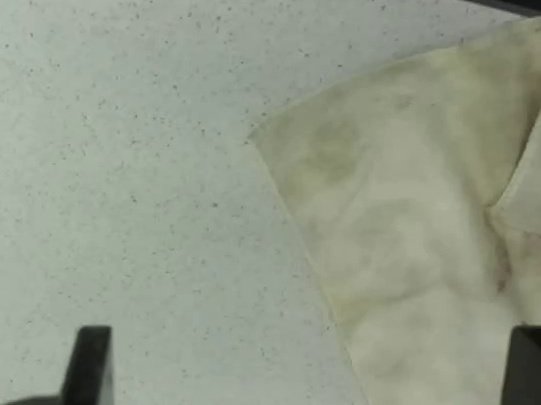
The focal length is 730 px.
Need depth of pixel column 255, row 99 from the camera. It's roughly 41.5 cm from the lens.
Camera distance of the towel at column 411, row 214? Around 44.2 cm.
Checking: how far is pixel column 94, row 353 from my camera right now? Depth: 13.7 cm.
What is the true 3D distance from pixel column 255, row 99 to the towel at column 411, row 214? Somewhere around 11.4 cm.
Assess if pixel column 299, row 233 is at a larger distance from the camera than pixel column 514, row 63. Yep.
How far from the camera would you say pixel column 93, row 33 is? 39.5 cm.
Depth to pixel column 495, row 19, please. Pixel column 495, row 19 sits about 39.2 cm away.
If you measured straight from pixel column 94, row 353 to pixel column 93, row 33 with a ruler, what would you get? About 29.2 cm.
